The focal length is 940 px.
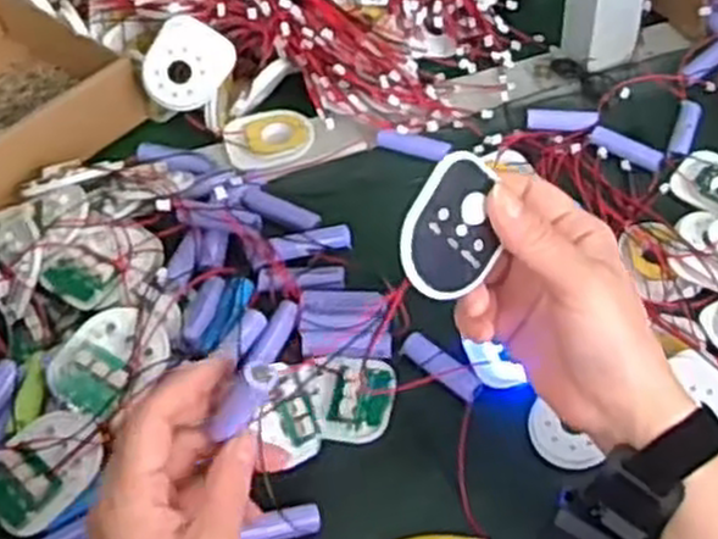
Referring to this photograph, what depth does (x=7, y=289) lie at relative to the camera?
55.1cm

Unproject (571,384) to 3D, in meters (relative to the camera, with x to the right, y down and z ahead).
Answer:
(0.093, 0.050, 0.400)

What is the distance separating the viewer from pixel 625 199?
576 millimetres

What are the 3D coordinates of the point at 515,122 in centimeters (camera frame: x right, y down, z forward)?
(10.9, -10.2, 63.2)

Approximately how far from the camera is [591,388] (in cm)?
39.3

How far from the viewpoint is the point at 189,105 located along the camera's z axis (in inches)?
24.36

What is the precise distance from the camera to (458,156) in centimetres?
38.2

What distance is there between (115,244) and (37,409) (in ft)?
0.320

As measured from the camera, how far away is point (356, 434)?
505 mm

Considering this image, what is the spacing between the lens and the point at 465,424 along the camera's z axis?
1.650 feet

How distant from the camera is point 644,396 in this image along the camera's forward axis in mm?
385

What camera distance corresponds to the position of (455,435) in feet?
1.640

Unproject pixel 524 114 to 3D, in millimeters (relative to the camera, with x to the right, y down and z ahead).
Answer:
(115, -108, 631)

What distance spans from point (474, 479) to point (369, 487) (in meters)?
0.053

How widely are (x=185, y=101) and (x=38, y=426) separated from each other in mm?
222
